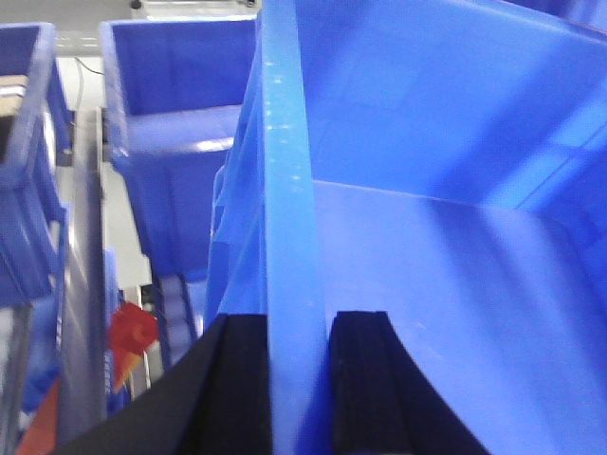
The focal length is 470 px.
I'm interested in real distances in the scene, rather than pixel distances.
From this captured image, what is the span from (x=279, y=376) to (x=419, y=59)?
0.237 metres

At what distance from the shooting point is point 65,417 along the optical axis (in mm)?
404

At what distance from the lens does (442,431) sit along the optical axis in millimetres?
72

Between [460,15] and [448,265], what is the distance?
17.6 centimetres

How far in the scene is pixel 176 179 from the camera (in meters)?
0.460

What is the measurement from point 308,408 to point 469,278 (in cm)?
28.5

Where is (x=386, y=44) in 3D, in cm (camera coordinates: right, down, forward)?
(5.4, -9.4, 27.3)

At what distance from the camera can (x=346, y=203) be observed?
35.9 cm

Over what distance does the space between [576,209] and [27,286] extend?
524 millimetres

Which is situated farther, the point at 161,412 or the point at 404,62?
the point at 404,62

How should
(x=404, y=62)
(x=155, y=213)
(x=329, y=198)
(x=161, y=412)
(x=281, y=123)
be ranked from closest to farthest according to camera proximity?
(x=161, y=412) → (x=281, y=123) → (x=404, y=62) → (x=329, y=198) → (x=155, y=213)

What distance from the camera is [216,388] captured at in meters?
0.086

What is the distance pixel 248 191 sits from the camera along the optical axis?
0.795 feet

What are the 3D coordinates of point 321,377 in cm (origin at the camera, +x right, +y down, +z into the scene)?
(0.6, 3.7, 10.3)

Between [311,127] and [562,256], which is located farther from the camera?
[562,256]

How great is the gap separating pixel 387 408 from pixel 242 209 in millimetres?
189

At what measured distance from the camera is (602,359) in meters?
0.332

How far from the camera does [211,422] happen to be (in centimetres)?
7.7

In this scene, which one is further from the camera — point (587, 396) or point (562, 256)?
point (562, 256)

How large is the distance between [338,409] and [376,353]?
0.015 metres

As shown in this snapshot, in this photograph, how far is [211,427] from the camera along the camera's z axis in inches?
3.01

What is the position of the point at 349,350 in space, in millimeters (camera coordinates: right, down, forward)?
(12, 29, 95)

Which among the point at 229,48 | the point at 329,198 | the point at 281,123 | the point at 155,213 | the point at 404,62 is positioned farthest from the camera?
the point at 229,48
